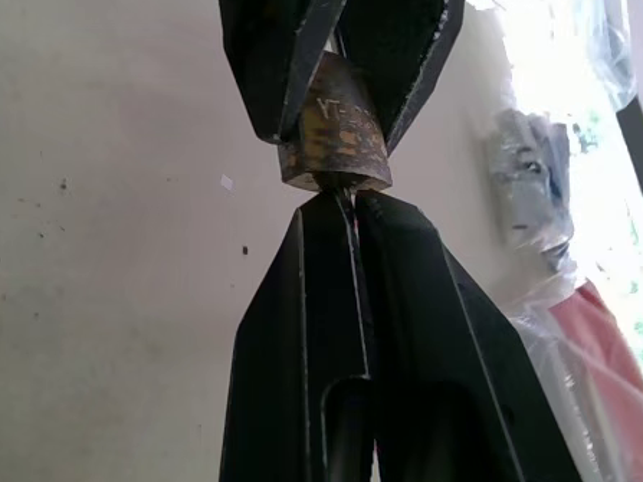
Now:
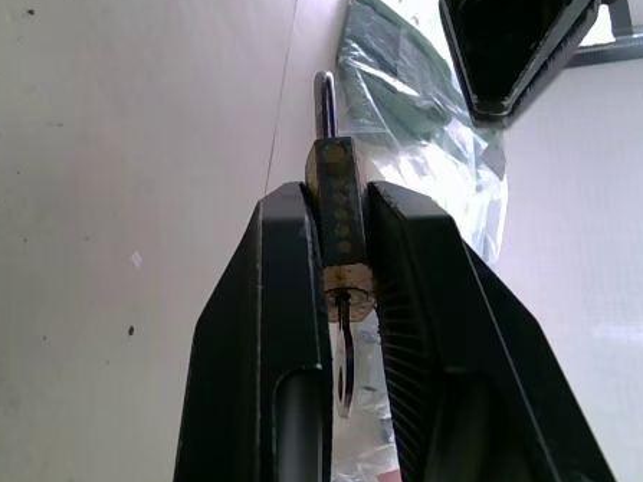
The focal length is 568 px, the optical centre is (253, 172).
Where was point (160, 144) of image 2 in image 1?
[211, 62]
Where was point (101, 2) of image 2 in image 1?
out of view
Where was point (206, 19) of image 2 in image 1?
out of view
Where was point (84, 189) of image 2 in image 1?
[148, 134]
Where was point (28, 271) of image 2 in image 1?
[121, 229]
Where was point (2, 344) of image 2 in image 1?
[121, 302]
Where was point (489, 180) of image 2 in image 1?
out of view
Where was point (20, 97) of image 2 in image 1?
[50, 69]
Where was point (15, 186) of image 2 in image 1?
[78, 156]
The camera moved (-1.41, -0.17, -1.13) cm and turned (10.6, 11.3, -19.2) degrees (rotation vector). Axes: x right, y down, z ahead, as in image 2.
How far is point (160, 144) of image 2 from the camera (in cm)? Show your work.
Same point in image 1: (211, 62)
Lens distortion: small
Corrected for the turn = (211, 62) rotated by (-10.6, -11.3, 19.2) degrees = (121, 139)
Disparity in x = 121 - 160 = -39 px
Pixels from centre = 121 - 253 = -132 px
Depth = (focal length * move right - pixels from centre * move ahead) / disparity = (568 * (-1.41) - (-132) * (-1.13)) / (-39) = (-800.88 - 149.16) / (-39) = -950.04 / (-39) = 24.4 cm
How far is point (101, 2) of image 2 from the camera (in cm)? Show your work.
Same point in image 1: out of view, so can't triangulate
Depth ~ 21.9 cm
